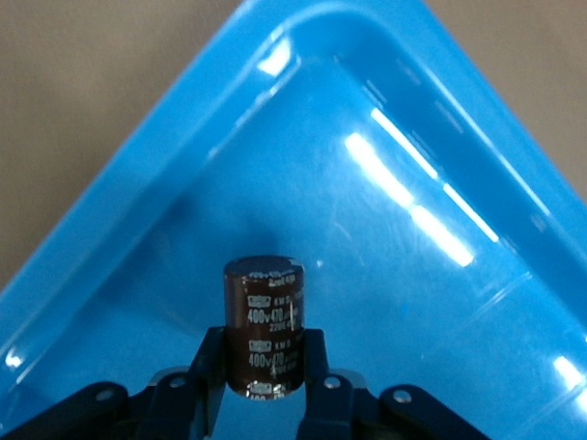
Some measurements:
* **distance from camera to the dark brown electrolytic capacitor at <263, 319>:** 13 centimetres
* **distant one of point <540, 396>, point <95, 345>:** point <540, 396>
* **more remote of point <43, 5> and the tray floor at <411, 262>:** the tray floor at <411, 262>
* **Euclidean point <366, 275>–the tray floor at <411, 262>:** 2 centimetres
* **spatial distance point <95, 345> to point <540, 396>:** 21 centimetres
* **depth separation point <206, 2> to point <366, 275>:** 4 centimetres
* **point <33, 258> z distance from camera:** 13 centimetres
